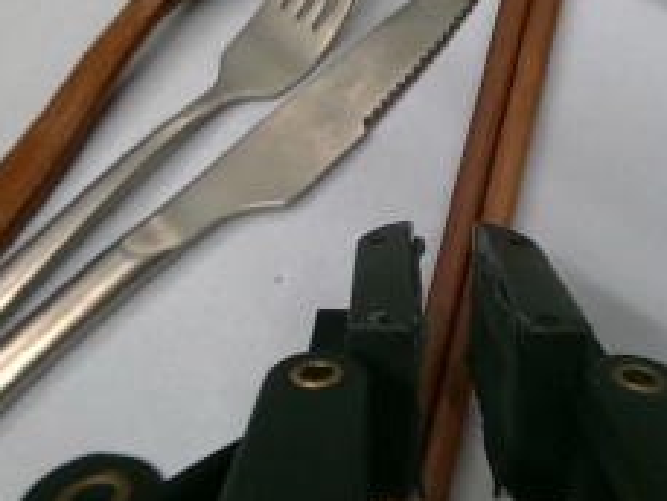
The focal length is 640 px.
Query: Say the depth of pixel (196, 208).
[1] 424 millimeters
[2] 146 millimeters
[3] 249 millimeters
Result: [2] 146 millimeters
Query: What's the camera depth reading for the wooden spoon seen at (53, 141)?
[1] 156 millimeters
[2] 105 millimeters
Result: [1] 156 millimeters
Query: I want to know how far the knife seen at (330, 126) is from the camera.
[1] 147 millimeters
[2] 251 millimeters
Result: [1] 147 millimeters
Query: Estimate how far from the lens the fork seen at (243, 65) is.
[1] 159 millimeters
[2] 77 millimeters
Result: [1] 159 millimeters
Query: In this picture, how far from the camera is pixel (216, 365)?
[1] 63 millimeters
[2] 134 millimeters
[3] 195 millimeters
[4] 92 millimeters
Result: [2] 134 millimeters
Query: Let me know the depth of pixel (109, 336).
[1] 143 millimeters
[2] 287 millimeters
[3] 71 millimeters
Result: [1] 143 millimeters
